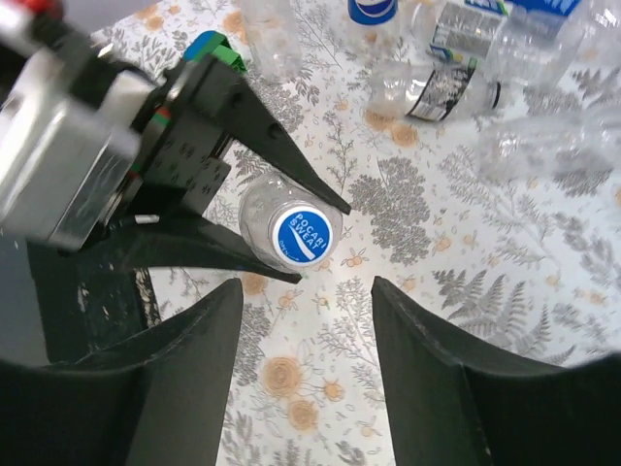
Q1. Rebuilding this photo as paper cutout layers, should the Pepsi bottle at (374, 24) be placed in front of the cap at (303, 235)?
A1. No

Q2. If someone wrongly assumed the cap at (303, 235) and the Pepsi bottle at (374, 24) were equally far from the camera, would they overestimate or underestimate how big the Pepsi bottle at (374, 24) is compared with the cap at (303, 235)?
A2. Underestimate

